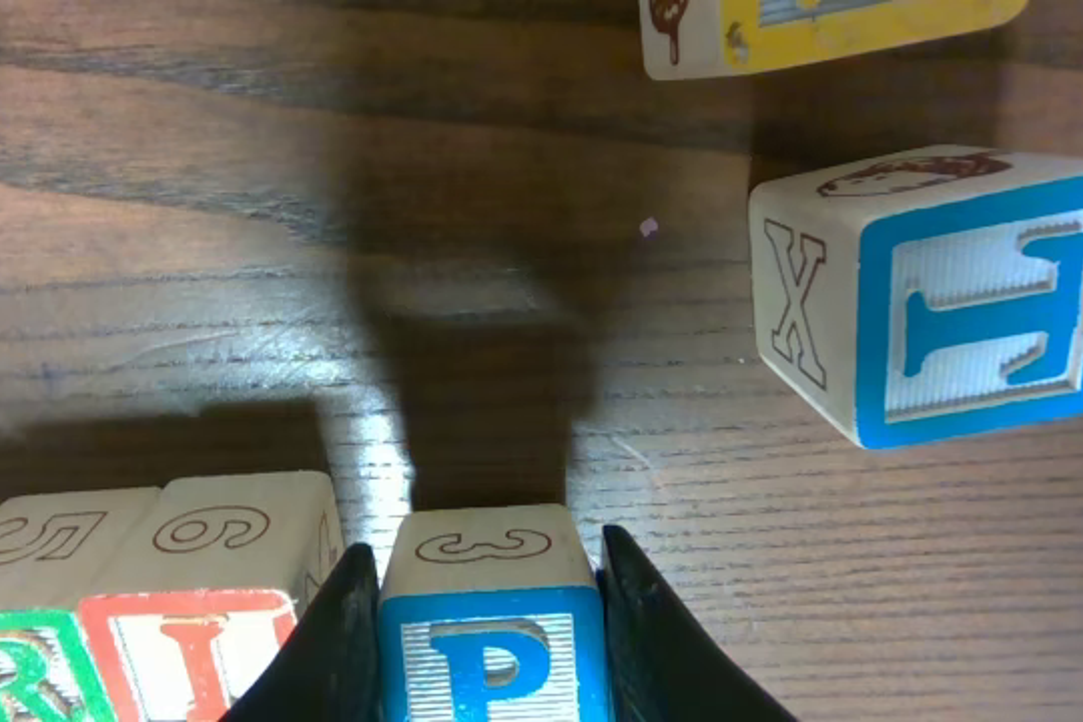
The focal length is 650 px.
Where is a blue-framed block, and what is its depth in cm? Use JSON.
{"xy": [490, 652], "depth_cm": 8.6}
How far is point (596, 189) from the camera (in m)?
0.099
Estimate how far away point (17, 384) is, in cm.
11.0
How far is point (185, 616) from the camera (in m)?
0.089
